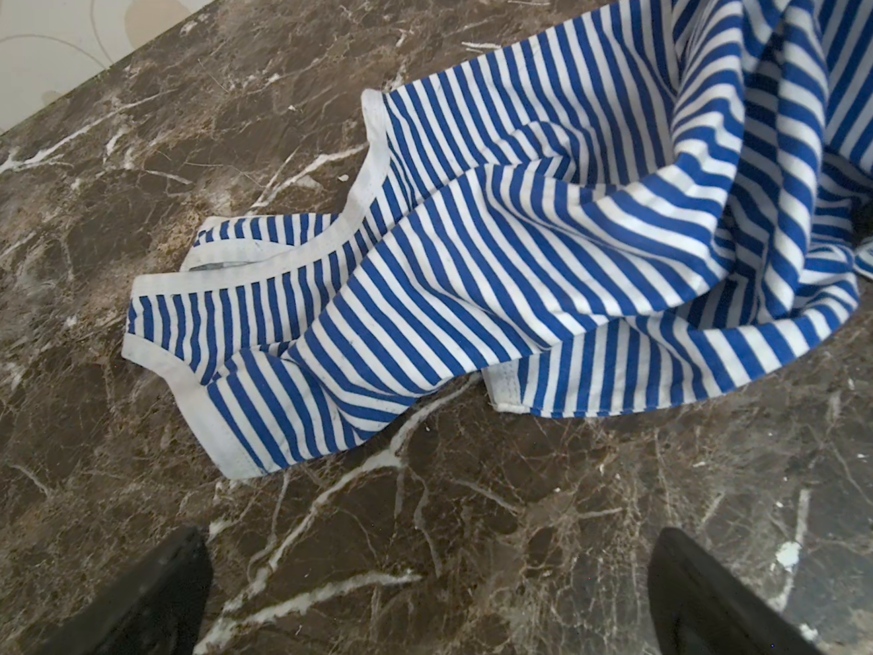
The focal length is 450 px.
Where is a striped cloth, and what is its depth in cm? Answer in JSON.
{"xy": [590, 234], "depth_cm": 16.1}
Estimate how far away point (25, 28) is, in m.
0.349
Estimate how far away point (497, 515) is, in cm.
18.8
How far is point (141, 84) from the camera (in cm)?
34.2
